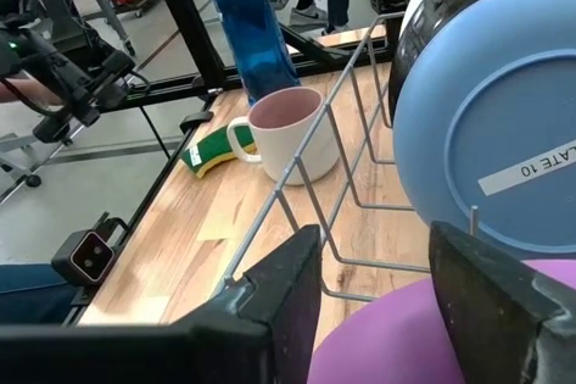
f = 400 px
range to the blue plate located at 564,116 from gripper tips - 14 centimetres.
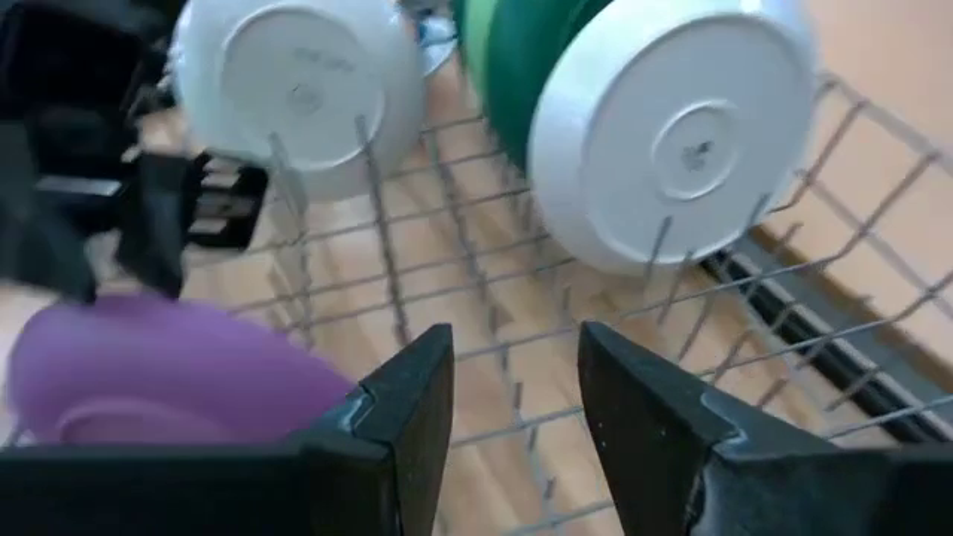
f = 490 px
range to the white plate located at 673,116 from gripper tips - 27 centimetres.
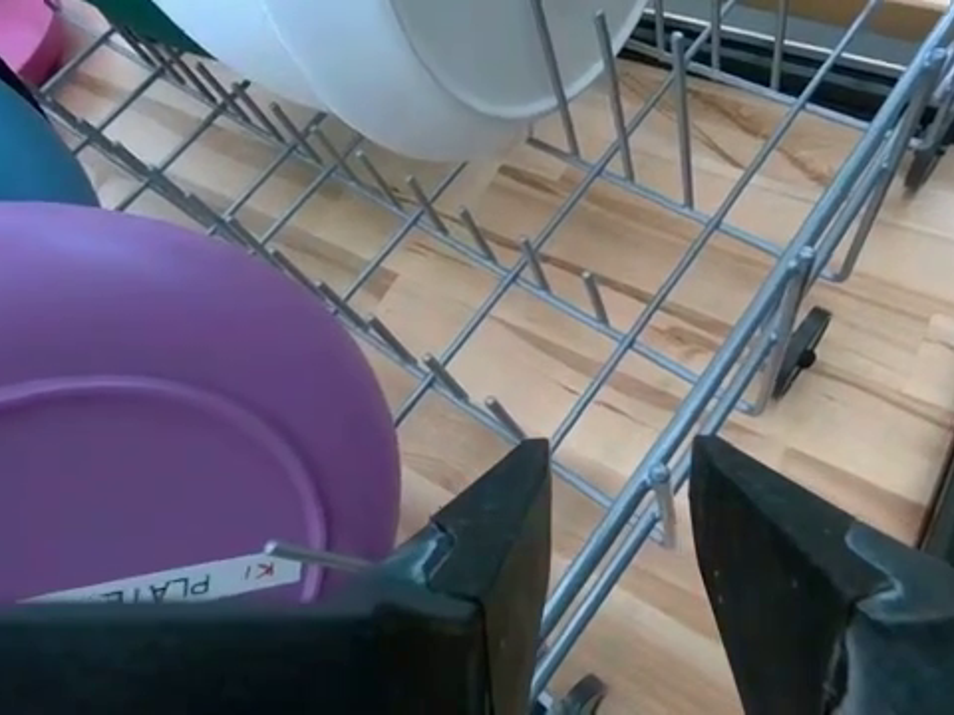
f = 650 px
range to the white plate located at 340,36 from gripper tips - 17 centimetres.
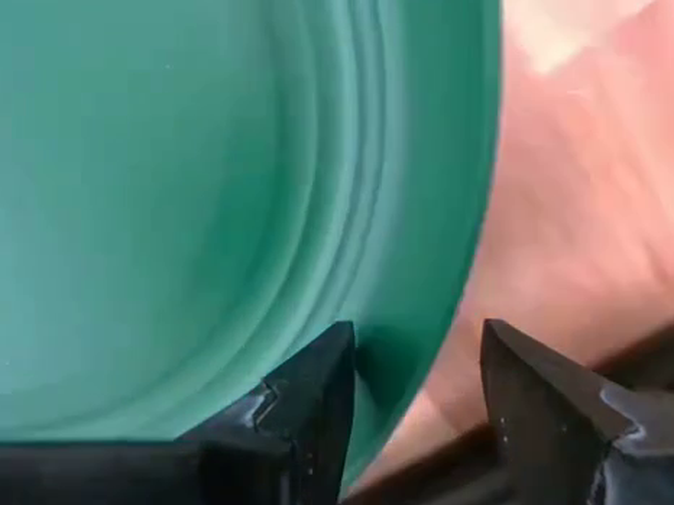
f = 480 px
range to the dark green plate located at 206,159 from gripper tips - 8 centimetres.
